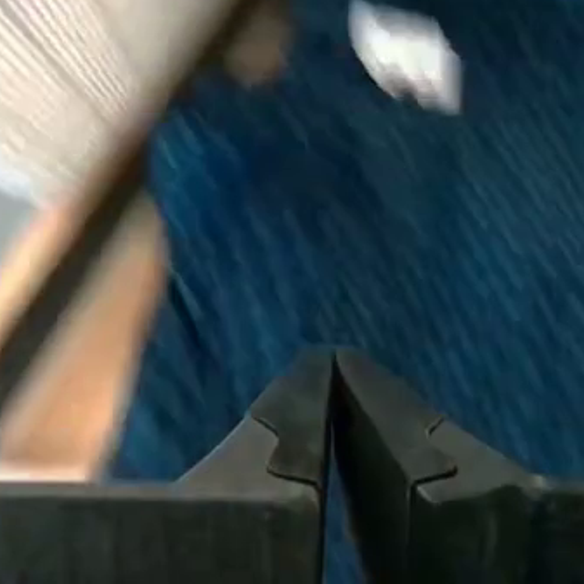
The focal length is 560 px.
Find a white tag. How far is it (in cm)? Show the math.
Pixel: (408, 56)
Edge pixels: (353, 42), (462, 72)
Apparent size = √((462 − 353)² + (72 − 42)²) = 113 px
True size ≈ 5.7 cm
Depth = focal length × true size / apparent size = 560 × 5.7 / 113 = 28.2 cm
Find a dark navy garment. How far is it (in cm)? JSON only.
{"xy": [558, 245], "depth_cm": 26.4}
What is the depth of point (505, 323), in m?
0.259
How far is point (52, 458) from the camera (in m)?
0.264
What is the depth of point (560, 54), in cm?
28.1
